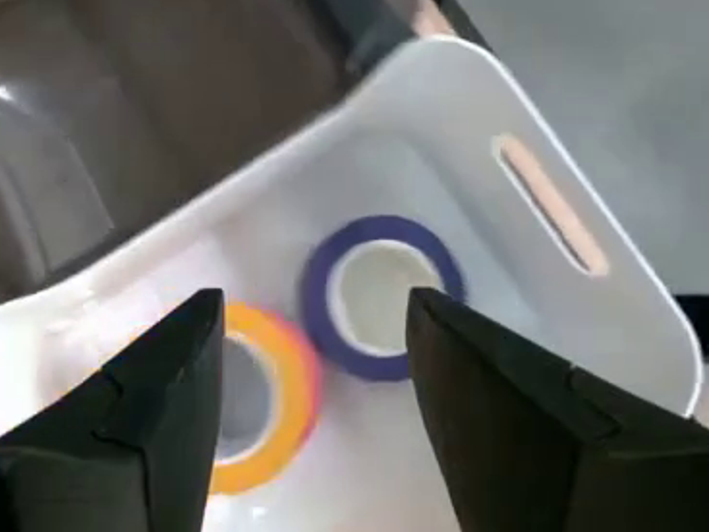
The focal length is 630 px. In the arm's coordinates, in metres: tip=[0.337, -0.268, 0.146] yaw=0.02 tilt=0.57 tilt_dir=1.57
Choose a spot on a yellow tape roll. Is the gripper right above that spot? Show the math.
Yellow tape roll: pixel (265, 387)
Going straight down, the gripper lands at: (292, 327)
Offset right in the picture: about -0.008 m
Offset up in the picture: about -0.019 m
Picture right, in the arm's axes = (cos(yaw), sin(yaw)) = (cos(0.02), sin(0.02)) = (1.000, 0.020)
Picture up, in the arm's axes = (-sin(yaw), cos(yaw)) = (-0.020, 1.000)
Move = offset right * picture right + offset up * picture up = -0.008 * (1.000, 0.020) + (-0.019) * (-0.020, 1.000) = (-0.008, -0.019) m
Goal = tip + move = (0.337, -0.268) + (-0.008, -0.019) = (0.329, -0.287) m
Length of the move = sqrt((-0.008)^2 + (-0.019)^2) = 0.021 m
Lined up (within 0.02 m)? 0.021 >= 0.02, so no
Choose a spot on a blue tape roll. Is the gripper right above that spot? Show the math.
Blue tape roll: pixel (377, 293)
Going straight down, the gripper lands at: (292, 327)
Offset right in the picture: about 0.033 m
Offset up in the picture: about 0.013 m
Picture right, in the arm's axes = (cos(yaw), sin(yaw)) = (cos(0.02), sin(0.02)) = (1.000, 0.020)
Picture up, in the arm's axes = (-sin(yaw), cos(yaw)) = (-0.020, 1.000)
Move = offset right * picture right + offset up * picture up = 0.033 * (1.000, 0.020) + 0.013 * (-0.020, 1.000) = (0.033, 0.014) m
Goal = tip + move = (0.337, -0.268) + (0.033, 0.014) = (0.370, -0.254) m
Length of the move = sqrt(0.033^2 + 0.014^2) = 0.036 m
Lined up (within 0.02 m)? 0.036 >= 0.02, so no
